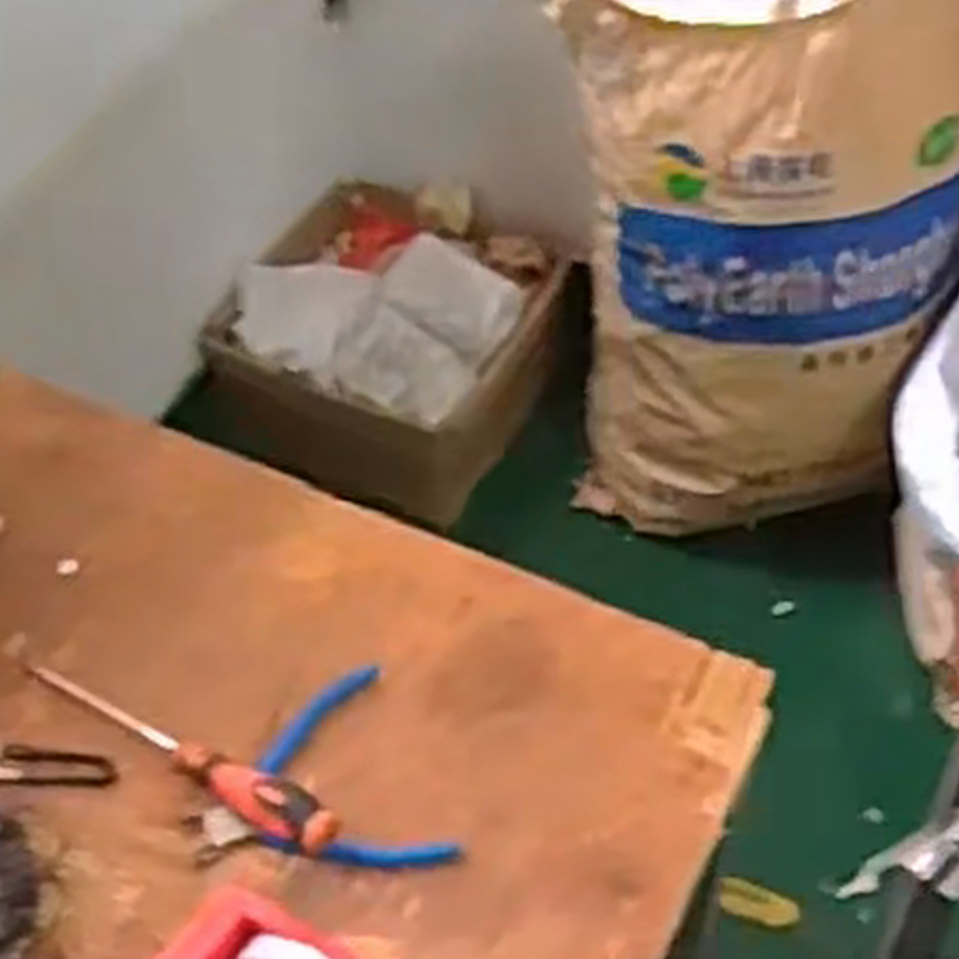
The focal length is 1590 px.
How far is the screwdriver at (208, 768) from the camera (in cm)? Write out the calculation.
Edges: (35, 679), (339, 822)
Real span across the view ≈ 18.9 cm
Apparent span = √((339 - 35)² + (822 - 679)²) = 336 px
Depth = focal length · real span / apparent span = 1590 · 18.9 / 336 = 89.4 cm
